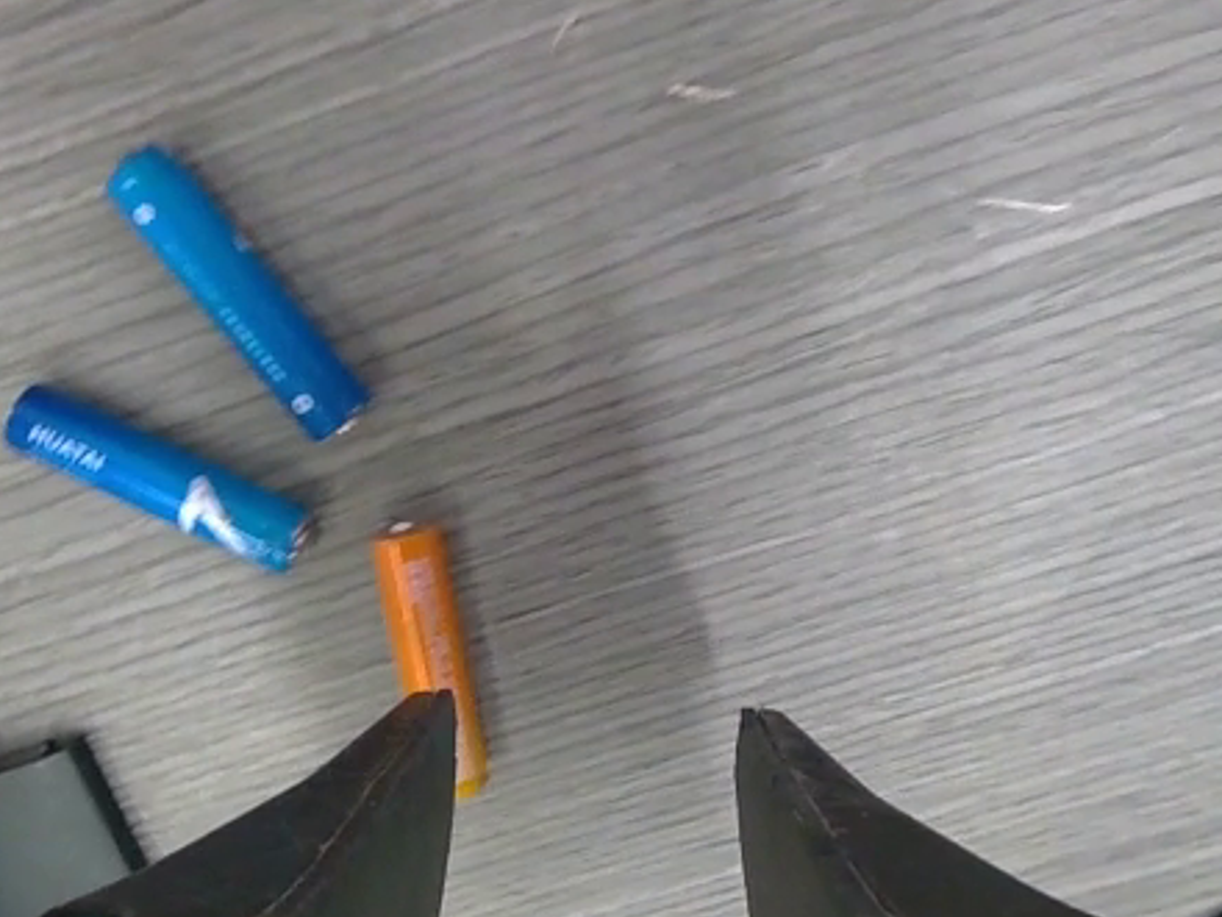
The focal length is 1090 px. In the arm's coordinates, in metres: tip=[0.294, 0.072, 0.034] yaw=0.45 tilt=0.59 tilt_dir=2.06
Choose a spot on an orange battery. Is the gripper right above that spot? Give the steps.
Orange battery: at (420, 604)
Spot straight below the gripper: (598, 673)
Gap right in the picture: about -0.026 m
Gap up in the picture: about 0.014 m
Picture right, in the arm's axes = (cos(yaw), sin(yaw)) = (cos(0.45), sin(0.45)) = (0.900, 0.435)
Picture up, in the arm's axes = (-sin(yaw), cos(yaw)) = (-0.435, 0.900)
Move = gap right * picture right + gap up * picture up = -0.026 * (0.900, 0.435) + 0.014 * (-0.435, 0.900) = (-0.029, 0.001) m
Target = tip + move = (0.294, 0.072) + (-0.029, 0.001) = (0.265, 0.073) m
Distance to move = sqrt((-0.029)^2 + 0.001^2) = 0.029 m
Lined up (within 0.02 m)? 0.029 >= 0.02, so no
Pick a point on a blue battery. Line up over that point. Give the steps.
Blue battery: at (154, 193)
Spot straight below the gripper: (598, 673)
Gap right in the picture: about -0.056 m
Gap up in the picture: about 0.069 m
Picture right, in the arm's axes = (cos(yaw), sin(yaw)) = (cos(0.45), sin(0.45)) = (0.900, 0.435)
Picture up, in the arm's axes = (-sin(yaw), cos(yaw)) = (-0.435, 0.900)
Move = gap right * picture right + gap up * picture up = -0.056 * (0.900, 0.435) + 0.069 * (-0.435, 0.900) = (-0.080, 0.038) m
Target = tip + move = (0.294, 0.072) + (-0.080, 0.038) = (0.214, 0.110) m
Distance to move = sqrt((-0.080)^2 + 0.038^2) = 0.089 m
Already lined up (within 0.02 m)? 0.089 >= 0.02, so no
